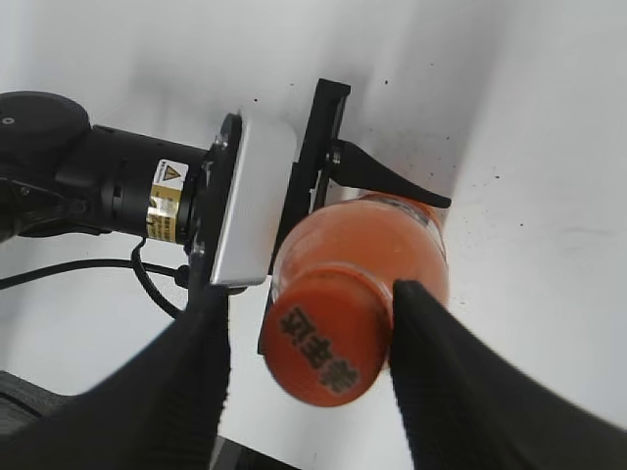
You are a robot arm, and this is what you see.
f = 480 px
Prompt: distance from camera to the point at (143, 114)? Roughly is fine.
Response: 0.38 m

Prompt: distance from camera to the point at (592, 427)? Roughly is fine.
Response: 0.06 m

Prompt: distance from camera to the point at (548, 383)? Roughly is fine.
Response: 0.32 m

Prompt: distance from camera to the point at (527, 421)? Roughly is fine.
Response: 0.06 m

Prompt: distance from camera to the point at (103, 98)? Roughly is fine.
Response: 0.39 m

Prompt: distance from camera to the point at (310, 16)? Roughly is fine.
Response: 0.34 m

